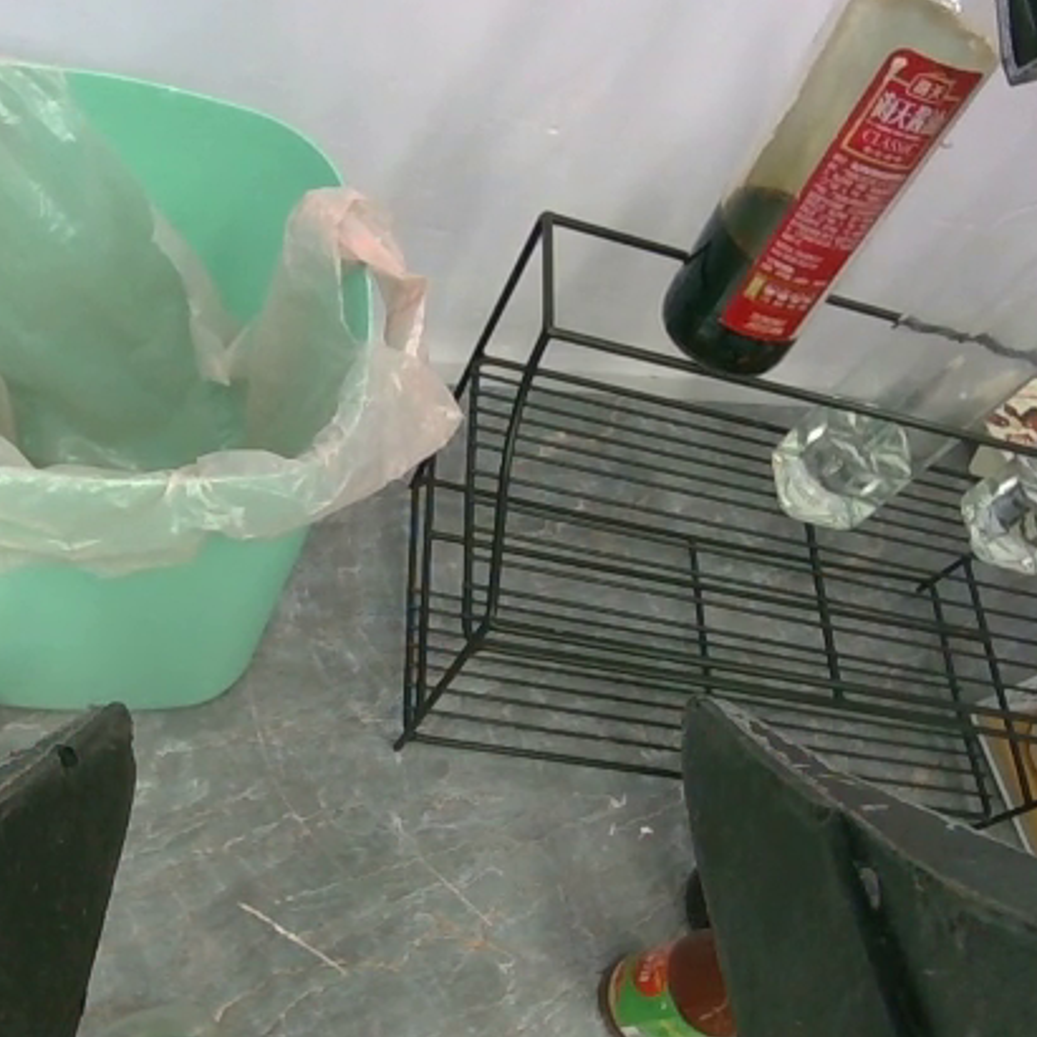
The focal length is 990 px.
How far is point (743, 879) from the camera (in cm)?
12.2
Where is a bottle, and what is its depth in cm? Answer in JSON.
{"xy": [899, 61], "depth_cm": 35.1}
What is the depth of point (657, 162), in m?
0.646
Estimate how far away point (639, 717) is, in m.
0.661
